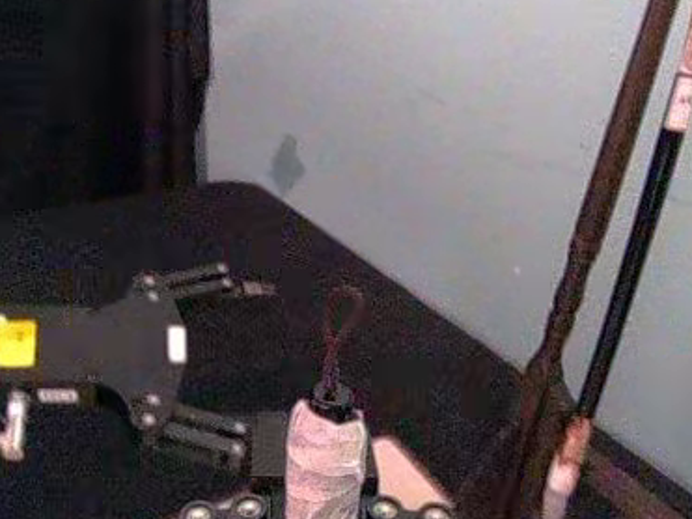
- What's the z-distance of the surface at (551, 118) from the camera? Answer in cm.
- approximately 53.3 centimeters
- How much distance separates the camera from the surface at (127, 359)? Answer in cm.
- approximately 34.8 centimeters
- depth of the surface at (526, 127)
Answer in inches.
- approximately 21.7 inches
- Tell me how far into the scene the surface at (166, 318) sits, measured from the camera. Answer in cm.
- approximately 36.8 centimeters
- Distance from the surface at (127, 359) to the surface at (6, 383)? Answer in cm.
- approximately 5.6 centimeters
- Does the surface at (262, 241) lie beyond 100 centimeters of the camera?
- no
